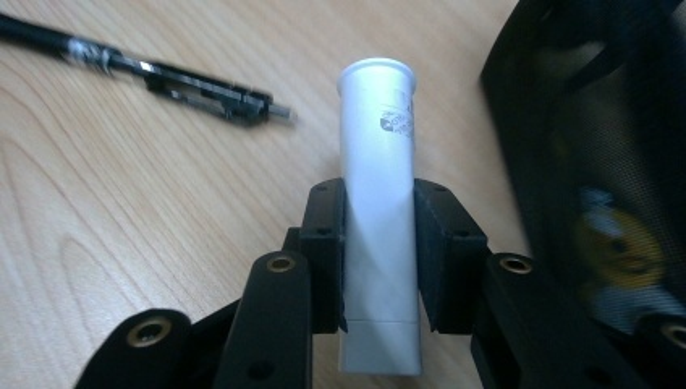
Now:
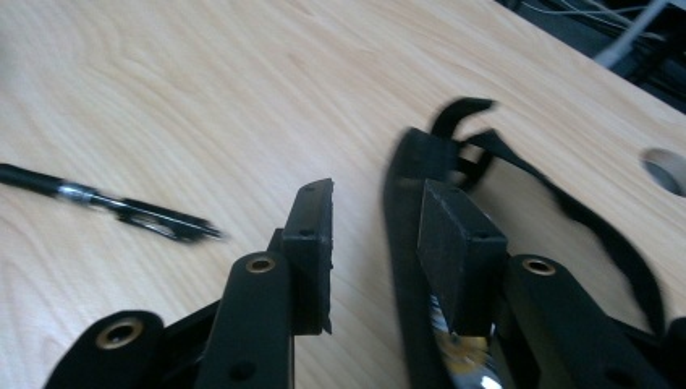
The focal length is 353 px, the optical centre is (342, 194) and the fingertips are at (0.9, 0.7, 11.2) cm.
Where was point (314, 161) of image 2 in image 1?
[401, 33]
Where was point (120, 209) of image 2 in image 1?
[149, 77]
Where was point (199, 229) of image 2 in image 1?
[258, 106]
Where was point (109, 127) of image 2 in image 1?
out of view
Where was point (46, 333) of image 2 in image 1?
[63, 230]
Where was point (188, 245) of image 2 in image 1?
[244, 128]
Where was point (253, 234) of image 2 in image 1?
[328, 117]
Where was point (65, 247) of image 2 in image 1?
[81, 123]
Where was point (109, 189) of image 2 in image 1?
[132, 50]
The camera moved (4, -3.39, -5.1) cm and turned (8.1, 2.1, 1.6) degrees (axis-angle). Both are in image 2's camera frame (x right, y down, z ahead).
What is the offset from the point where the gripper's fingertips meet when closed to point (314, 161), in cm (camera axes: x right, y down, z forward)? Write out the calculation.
Match in image 1: (401, 33)
Lens distortion: small
Corrected for the turn = (401, 33) rotated by (-8.1, -2.1, -1.6) degrees = (381, 89)
Shift in y = 89 - 161 = -72 px
Pixels from centre = 89 - 194 = -105 px
Depth = (focal length * move down - pixels from centre * move ahead) / shift = (353 * (-3.39) - (-105) * (-5.1)) / (-72) = (-1196.67 - 535.5) / (-72) = -1732.17 / (-72) = 24.1 cm
Right of the camera = (x - centre x) * depth / focal length = (314 - 342) * 24.1 / 353 = -1.9 cm
Down from the camera = (y - centre y) * depth / focal length = (161 - 194) * 24.1 / 353 = -2.3 cm
Offset = (right, down, depth) - fingertips = (-1.9, -2.3, 24.1) - (0.9, 0.7, 11.2) = (-2.8, -3.0, 12.9) cm
Between the fingers? no
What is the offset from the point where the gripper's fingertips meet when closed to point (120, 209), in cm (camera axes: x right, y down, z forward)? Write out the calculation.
Match in image 1: (149, 77)
Lens distortion: small
Corrected for the turn = (149, 77) rotated by (-8.1, -2.1, -1.6) degrees = (136, 134)
Shift in y = 134 - 209 = -75 px
Pixels from centre = 134 - 194 = -60 px
Depth = (focal length * move down - pixels from centre * move ahead) / shift = (353 * (-3.39) - (-60) * (-5.1)) / (-75) = (-1196.67 - 306) / (-75) = -1502.67 / (-75) = 20.0 cm
Right of the camera: about -12.7 cm
Down from the camera: about 0.9 cm
Offset = (right, down, depth) - fingertips = (-12.7, 0.9, 20.0) - (0.9, 0.7, 11.2) = (-13.6, 0.2, 8.8) cm
Between the fingers? no
